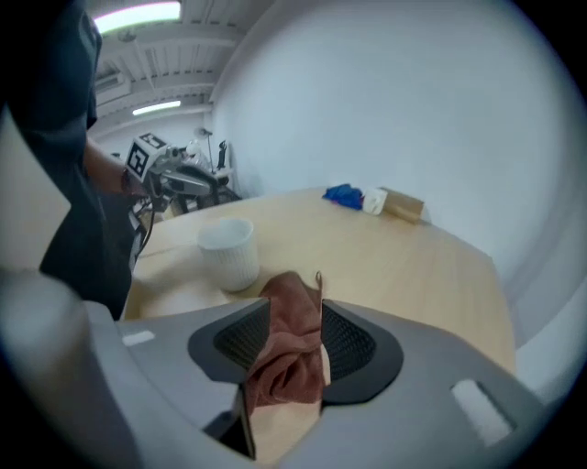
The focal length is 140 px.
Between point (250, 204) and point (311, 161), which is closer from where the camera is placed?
point (250, 204)

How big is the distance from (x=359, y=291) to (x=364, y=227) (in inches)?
10.36

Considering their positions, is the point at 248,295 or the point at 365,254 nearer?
the point at 248,295

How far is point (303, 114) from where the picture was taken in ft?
2.873

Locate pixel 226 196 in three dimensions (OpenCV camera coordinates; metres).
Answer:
(-1.572, -0.842, 2.951)

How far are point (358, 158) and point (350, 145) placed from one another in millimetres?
97

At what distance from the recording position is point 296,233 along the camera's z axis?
0.388 metres

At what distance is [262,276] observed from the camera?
25.6cm

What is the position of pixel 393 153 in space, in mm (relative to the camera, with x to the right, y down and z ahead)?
(480, -385, 530)

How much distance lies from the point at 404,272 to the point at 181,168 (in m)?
0.562

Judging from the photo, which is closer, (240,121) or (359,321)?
(359,321)

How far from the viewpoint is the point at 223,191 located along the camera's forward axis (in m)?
3.038

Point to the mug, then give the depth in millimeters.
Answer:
[229, 254], 183 millimeters

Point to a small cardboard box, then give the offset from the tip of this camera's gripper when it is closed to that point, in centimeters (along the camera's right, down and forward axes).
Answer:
[402, 206], offset (46.9, -16.6, 39.5)

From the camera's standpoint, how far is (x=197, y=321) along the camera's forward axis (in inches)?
2.40

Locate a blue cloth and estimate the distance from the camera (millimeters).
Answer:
(344,195), 586 millimeters

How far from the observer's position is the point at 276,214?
484mm

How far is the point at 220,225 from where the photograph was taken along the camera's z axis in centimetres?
23.4

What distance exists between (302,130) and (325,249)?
1.055 metres

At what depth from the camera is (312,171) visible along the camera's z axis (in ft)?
3.363
